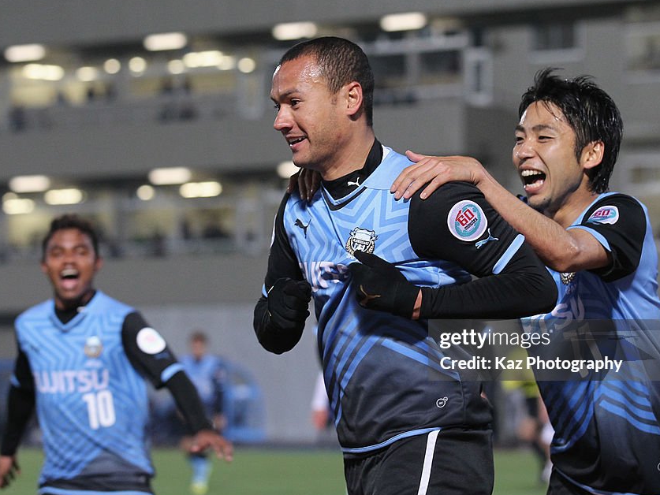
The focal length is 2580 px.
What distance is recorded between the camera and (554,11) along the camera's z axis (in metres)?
64.3

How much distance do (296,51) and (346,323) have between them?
2.82 ft

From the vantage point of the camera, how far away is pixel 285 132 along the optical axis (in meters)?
7.93

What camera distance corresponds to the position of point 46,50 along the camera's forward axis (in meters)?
74.0

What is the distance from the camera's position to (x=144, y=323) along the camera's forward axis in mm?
12654

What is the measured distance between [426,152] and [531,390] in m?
32.8

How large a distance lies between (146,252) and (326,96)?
207 ft

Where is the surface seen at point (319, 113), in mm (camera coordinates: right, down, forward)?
(-31, -410, 7850)

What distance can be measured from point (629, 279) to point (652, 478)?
686 millimetres

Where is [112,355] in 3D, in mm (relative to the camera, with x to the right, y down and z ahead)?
(-1060, 524, 12553)

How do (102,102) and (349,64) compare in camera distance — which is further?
(102,102)

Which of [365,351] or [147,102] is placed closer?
[365,351]

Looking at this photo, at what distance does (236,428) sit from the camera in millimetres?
60314

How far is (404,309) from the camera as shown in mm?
7318

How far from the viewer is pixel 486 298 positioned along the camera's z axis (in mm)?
7235

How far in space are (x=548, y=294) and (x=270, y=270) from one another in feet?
5.08

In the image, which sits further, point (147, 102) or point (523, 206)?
point (147, 102)

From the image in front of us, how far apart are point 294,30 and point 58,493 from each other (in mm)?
57201

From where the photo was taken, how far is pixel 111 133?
7031 centimetres

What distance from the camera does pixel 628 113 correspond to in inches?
2449

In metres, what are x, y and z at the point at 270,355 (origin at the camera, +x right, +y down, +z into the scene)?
(-1.36, 2.47, 59.19)

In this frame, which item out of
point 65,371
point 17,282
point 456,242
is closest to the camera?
point 456,242

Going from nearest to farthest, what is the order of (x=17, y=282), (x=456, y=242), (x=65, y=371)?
(x=456, y=242) → (x=65, y=371) → (x=17, y=282)
